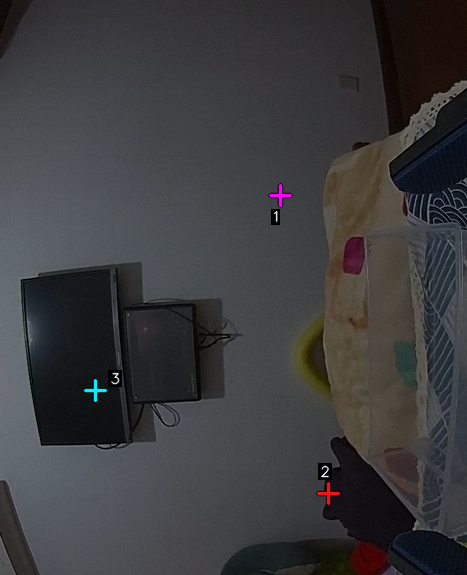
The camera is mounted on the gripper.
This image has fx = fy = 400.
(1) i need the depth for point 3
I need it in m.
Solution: 1.58
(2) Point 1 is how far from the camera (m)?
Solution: 1.68
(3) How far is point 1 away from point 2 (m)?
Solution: 1.19
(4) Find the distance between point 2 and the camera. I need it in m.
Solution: 0.98
